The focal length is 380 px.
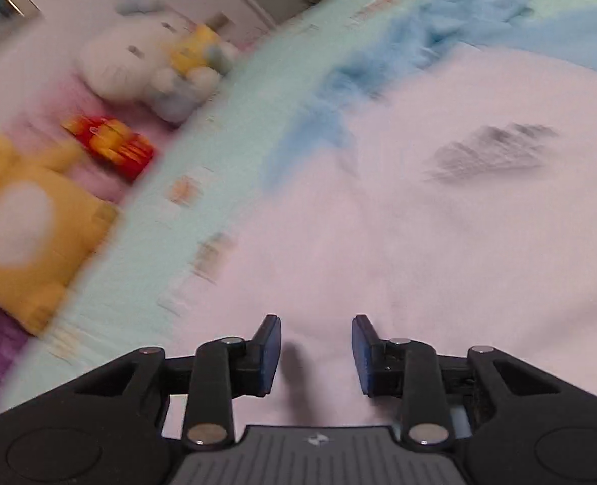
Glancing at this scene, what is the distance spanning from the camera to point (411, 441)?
5.5cm

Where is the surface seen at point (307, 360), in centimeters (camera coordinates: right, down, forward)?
(0.4, 4.9, 15.2)

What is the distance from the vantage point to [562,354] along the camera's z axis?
0.090m

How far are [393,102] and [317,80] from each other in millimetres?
274

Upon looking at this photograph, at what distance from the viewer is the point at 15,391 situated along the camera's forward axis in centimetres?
62.9

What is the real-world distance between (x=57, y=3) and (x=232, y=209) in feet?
5.589

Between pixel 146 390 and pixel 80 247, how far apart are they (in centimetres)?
91.3

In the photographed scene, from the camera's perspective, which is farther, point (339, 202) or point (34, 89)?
point (34, 89)

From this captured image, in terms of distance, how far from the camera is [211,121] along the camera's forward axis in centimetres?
98.2

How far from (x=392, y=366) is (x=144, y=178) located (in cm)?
121.5

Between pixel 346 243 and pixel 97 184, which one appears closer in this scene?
pixel 346 243

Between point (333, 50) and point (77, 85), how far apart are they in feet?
3.542

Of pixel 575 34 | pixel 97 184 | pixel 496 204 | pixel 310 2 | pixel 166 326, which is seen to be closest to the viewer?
pixel 496 204

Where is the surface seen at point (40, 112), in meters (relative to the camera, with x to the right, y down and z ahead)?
(-0.922, -0.450, 1.052)

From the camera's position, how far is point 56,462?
4.3 cm

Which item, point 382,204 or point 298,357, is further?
point 382,204

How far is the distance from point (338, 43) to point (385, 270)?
0.570 metres

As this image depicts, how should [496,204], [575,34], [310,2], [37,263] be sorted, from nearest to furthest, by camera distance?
[496,204], [575,34], [37,263], [310,2]

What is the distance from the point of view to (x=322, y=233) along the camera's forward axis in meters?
0.224

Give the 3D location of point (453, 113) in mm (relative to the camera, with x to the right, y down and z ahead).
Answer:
(96, -80, 212)

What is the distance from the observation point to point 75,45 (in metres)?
1.281

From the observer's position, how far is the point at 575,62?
6.31 inches

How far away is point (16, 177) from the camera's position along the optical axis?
0.806m
